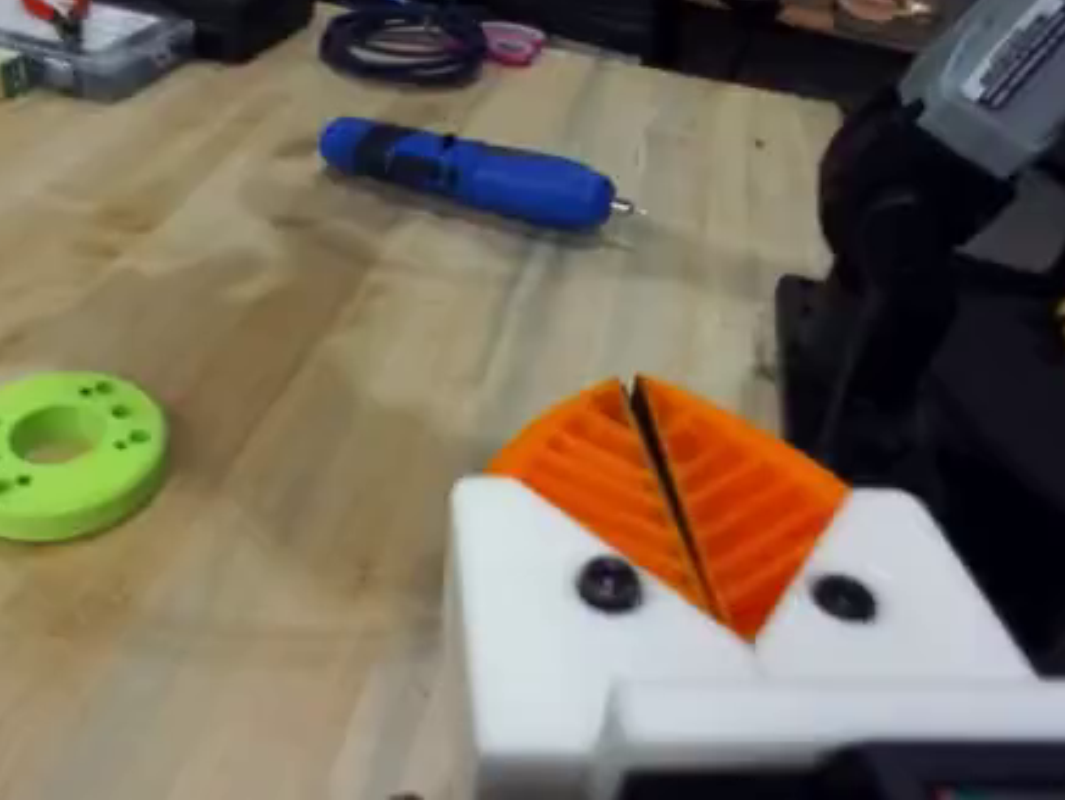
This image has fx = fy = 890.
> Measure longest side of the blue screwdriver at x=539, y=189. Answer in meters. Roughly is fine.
0.22 meters.
